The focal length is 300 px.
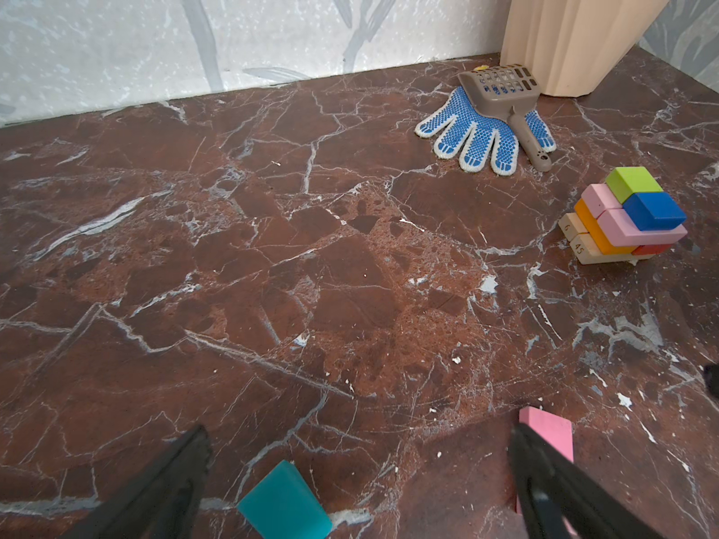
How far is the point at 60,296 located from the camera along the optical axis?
0.249m

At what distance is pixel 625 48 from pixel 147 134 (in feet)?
2.040

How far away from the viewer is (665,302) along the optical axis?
0.279 metres

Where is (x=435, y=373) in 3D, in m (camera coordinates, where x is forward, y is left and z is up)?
(0.233, -0.058, -0.075)

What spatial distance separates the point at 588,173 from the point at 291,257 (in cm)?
36.6

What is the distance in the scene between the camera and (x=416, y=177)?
13.66 inches

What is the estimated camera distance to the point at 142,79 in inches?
16.00

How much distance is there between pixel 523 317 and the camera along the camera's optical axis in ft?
0.861

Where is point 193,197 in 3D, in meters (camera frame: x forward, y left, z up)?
(0.312, 0.173, 0.069)

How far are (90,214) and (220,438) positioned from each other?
0.818 feet

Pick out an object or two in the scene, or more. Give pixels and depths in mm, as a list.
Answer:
- tower [628, 228]: 262 mm
- teal block [285, 501]: 164 mm
- green cube [630, 182]: 271 mm
- blue cube [654, 211]: 253 mm

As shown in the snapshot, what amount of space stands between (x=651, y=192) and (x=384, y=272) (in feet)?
0.794

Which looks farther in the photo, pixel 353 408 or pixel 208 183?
pixel 208 183

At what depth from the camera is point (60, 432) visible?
0.654 ft

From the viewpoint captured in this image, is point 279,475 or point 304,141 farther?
point 304,141

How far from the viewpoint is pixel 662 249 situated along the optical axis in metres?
0.282

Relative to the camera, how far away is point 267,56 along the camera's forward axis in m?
0.439

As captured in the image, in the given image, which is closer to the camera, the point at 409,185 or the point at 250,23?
the point at 409,185
